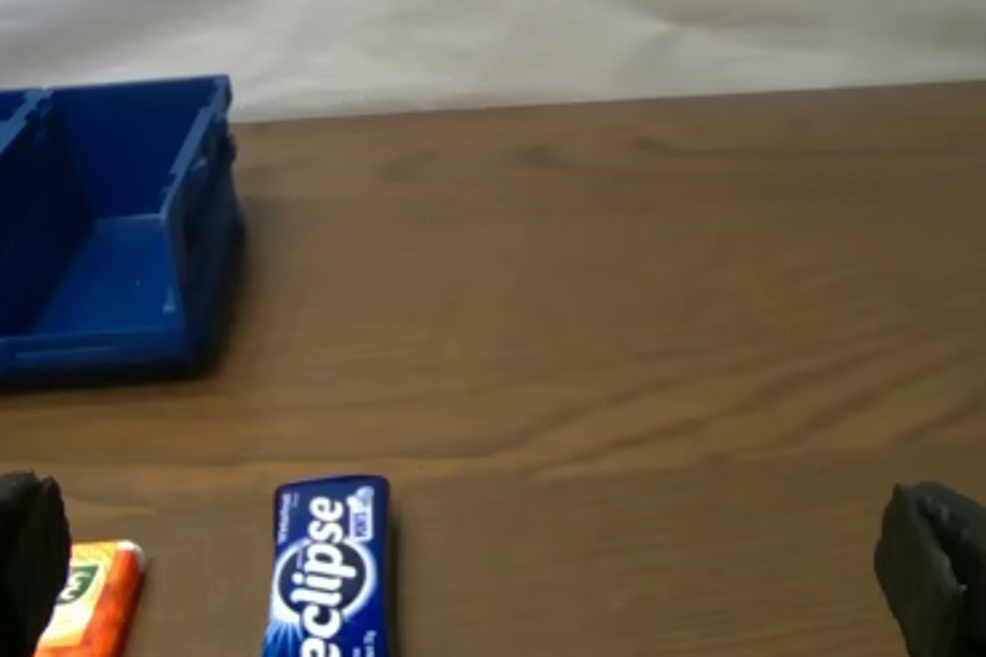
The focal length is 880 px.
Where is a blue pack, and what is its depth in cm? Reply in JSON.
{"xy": [330, 610], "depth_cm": 25.2}
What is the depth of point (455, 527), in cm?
30.5
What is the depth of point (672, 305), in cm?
41.5
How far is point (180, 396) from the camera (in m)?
0.368
